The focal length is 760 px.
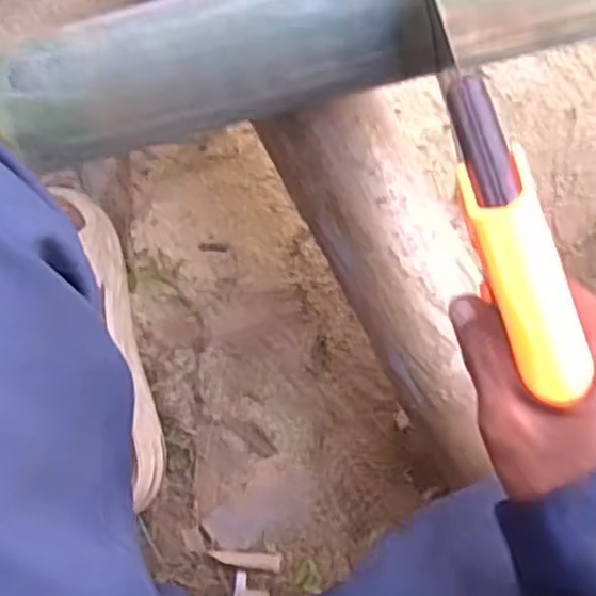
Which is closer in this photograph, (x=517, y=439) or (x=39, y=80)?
(x=517, y=439)

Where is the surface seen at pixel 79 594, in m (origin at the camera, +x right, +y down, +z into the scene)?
(-0.078, 0.105, 0.279)

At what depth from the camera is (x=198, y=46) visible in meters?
0.396

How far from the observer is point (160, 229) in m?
0.624

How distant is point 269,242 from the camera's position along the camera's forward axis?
2.074ft

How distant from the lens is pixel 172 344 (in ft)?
2.097

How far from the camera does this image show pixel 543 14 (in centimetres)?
39.8

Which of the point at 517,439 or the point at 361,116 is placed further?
the point at 361,116

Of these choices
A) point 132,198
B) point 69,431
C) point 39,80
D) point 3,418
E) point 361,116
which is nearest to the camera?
point 3,418

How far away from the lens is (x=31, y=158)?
0.444 m

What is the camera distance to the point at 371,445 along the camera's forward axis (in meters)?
0.650

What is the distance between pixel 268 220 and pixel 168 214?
0.081m

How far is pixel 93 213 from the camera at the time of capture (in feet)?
2.028

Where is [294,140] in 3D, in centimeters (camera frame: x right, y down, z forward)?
(-0.2, -10.5, 50.1)

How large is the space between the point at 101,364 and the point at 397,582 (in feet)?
0.766

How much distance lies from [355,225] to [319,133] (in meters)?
0.065

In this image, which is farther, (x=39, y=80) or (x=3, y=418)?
(x=39, y=80)

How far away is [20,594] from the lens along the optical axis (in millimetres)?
254

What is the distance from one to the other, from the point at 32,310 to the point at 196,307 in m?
0.396

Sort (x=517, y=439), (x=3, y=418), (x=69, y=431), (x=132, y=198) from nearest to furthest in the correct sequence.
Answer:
(x=3, y=418), (x=69, y=431), (x=517, y=439), (x=132, y=198)

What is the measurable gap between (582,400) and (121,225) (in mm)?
437

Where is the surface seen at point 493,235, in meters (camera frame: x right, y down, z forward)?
(0.081, -0.027, 0.316)

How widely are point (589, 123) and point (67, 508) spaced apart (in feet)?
1.763
